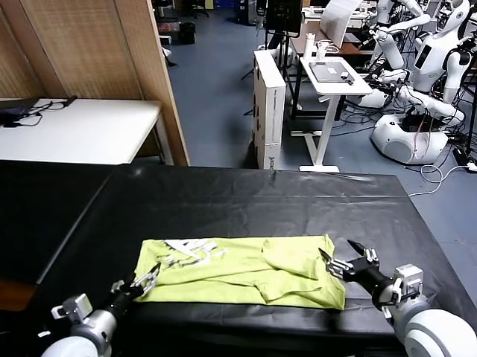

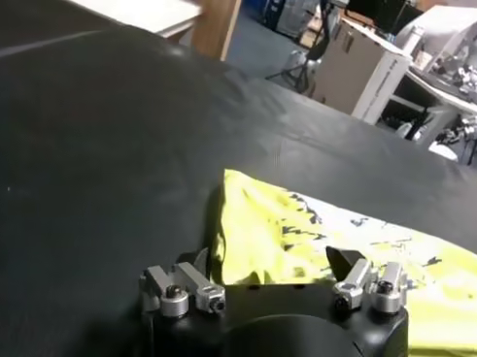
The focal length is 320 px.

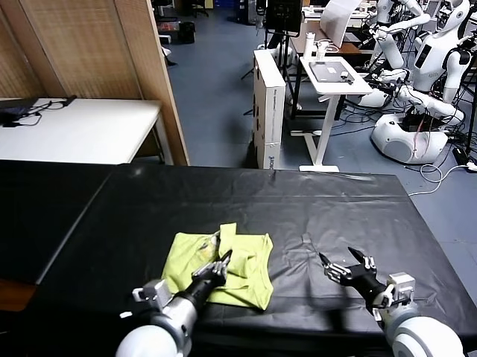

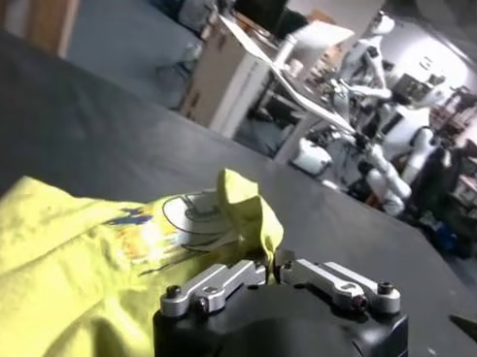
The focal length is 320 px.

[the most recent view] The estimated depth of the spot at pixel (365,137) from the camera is 170.7 cm.
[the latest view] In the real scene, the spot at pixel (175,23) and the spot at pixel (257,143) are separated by 385.7 cm, point to point.
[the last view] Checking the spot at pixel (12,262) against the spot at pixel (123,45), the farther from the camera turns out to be the spot at pixel (123,45).
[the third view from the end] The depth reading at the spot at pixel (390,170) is 47.7 cm.
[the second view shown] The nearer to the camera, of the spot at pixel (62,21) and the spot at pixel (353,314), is the spot at pixel (353,314).
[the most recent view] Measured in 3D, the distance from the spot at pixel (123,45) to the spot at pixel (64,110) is 339.3 cm.
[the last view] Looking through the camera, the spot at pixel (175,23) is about 577.1 cm away.
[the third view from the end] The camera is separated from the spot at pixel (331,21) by 335.7 cm.
